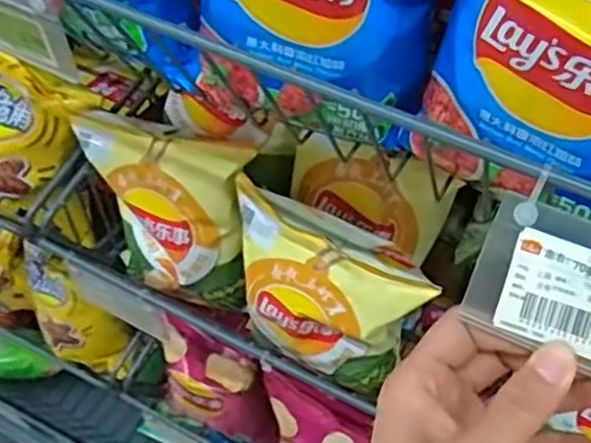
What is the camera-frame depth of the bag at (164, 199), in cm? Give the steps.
Edges: (72, 117), (241, 309)
True span across the view ~ 21.5 cm
Span in pixels = sqrt((241 - 72)**2 + (309 - 117)**2) = 256 px
Focal length ~ 720 px
Distance from the camera = focal length * true span / span in pixels = 720 * 21.5 / 256 = 60.5 cm
